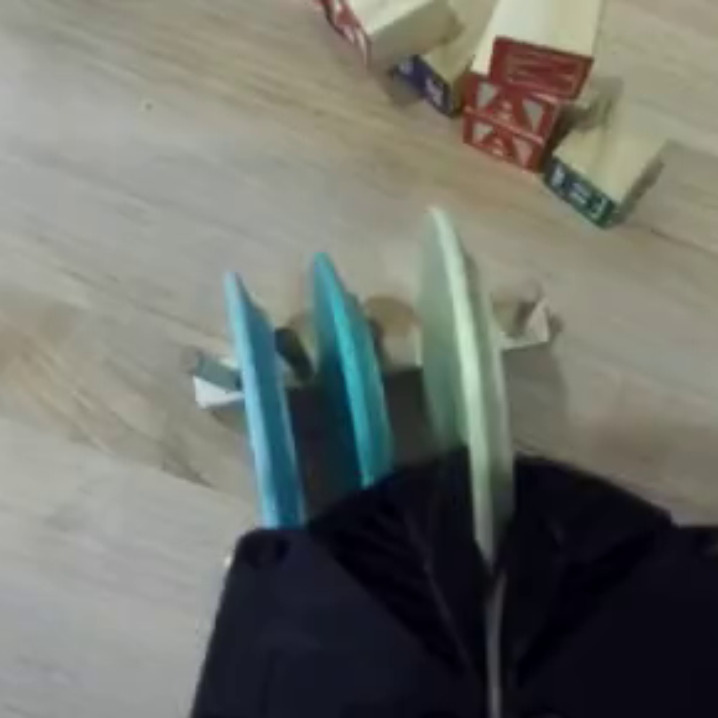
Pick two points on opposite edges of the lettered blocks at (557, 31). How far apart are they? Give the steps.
Physical size ≈ 3.0 cm
Opposite edges: (491, 17), (595, 40)
Size in pixels = √((595 - 491)² + (40 - 17)²) = 107 px
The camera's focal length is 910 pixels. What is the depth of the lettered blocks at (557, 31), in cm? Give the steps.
Depth = focal length × physical size / size in pixels = 910 × 3.0 / 107 = 25.5 cm
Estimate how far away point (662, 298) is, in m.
0.344
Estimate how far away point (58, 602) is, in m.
0.319
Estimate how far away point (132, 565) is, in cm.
32.2
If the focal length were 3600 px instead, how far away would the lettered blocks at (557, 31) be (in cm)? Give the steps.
Depth = focal length × physical size / size in pixels = 3600 × 3.0 / 107 = 100.9 cm
